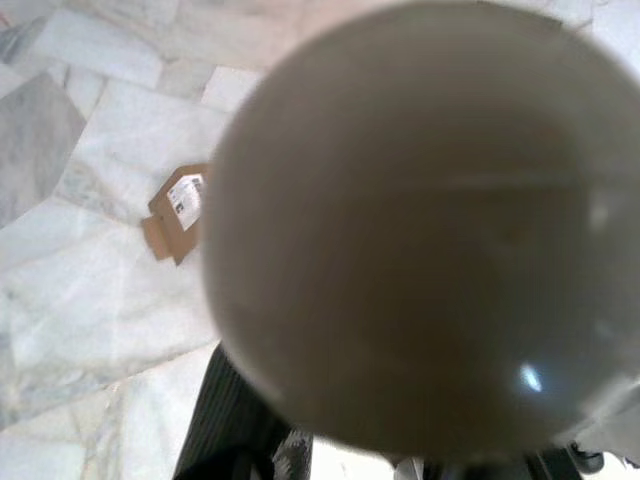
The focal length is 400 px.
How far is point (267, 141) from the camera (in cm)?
8.7
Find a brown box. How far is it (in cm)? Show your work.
Location: (170, 229)
Endpoints: (165, 258), (178, 168)
Apparent size = √((178 − 165)² + (258 − 168)²) = 91 px
True size ≈ 17.6 cm
Distance = focal length × true size ÷ apparent size = 400 × 17.6 ÷ 91 = 77.4 cm
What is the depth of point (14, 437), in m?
0.732
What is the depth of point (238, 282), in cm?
7.6
